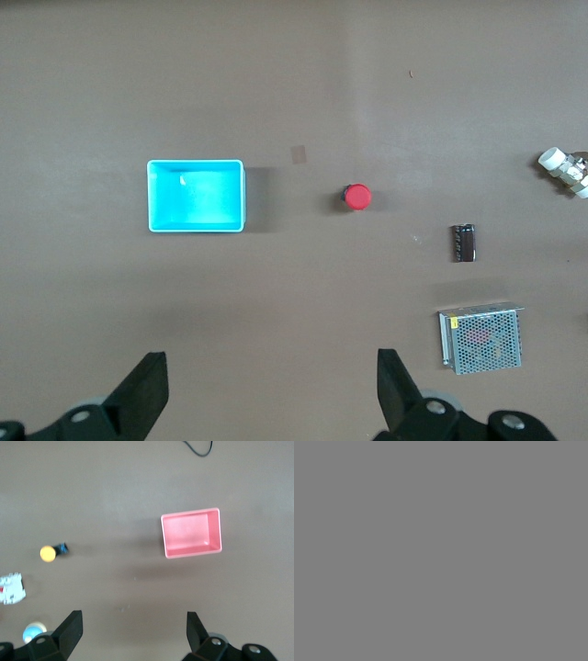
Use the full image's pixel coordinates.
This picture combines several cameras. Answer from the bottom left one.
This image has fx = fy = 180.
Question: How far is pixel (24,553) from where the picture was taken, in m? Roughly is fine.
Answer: 0.53 meters.

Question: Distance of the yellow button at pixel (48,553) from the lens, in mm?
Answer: 454 millimeters, roughly.

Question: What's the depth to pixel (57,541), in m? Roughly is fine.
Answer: 0.52 meters from the camera.

